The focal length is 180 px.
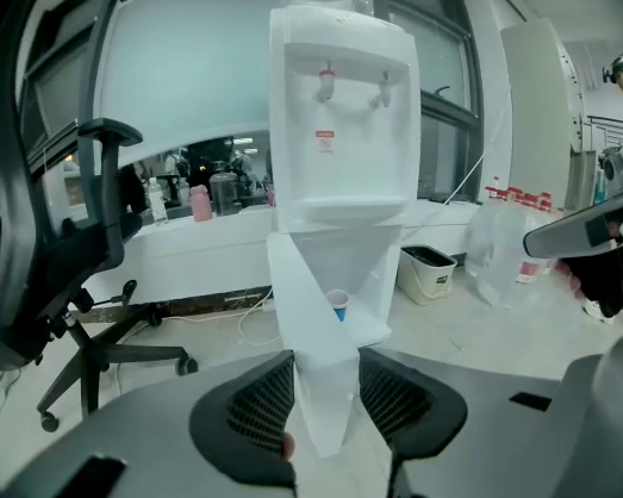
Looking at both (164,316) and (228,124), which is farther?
(228,124)

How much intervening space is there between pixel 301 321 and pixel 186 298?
75.0 centimetres

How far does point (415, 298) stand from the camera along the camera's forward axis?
66.3cm

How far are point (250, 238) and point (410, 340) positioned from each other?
658mm

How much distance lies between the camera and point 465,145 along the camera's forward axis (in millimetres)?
1046

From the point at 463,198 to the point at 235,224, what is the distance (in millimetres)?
1559

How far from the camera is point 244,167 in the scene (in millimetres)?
867

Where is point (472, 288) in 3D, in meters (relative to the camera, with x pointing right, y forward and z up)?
(0.814, 0.702, -0.189)

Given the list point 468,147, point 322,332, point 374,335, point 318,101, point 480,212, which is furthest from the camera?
point 468,147

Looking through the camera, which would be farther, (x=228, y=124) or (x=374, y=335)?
(x=228, y=124)

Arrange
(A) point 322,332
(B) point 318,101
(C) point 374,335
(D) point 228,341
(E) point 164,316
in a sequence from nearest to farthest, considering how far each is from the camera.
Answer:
(A) point 322,332
(B) point 318,101
(C) point 374,335
(D) point 228,341
(E) point 164,316

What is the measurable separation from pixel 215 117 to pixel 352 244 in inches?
35.76

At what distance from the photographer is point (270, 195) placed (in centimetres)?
74.6

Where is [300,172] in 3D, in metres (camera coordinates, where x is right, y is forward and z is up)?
(-0.020, 0.315, 0.140)

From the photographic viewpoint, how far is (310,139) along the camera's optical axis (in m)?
0.302

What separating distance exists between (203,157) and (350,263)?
889 millimetres

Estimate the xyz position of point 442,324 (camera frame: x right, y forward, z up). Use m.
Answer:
(0.487, 0.536, -0.275)

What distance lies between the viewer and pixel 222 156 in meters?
0.822

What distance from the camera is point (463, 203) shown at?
1.034 m

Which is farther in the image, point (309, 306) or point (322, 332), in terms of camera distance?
point (309, 306)

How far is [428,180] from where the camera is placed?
1.253 metres

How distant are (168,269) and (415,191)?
840 mm

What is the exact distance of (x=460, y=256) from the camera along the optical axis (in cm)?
89.9
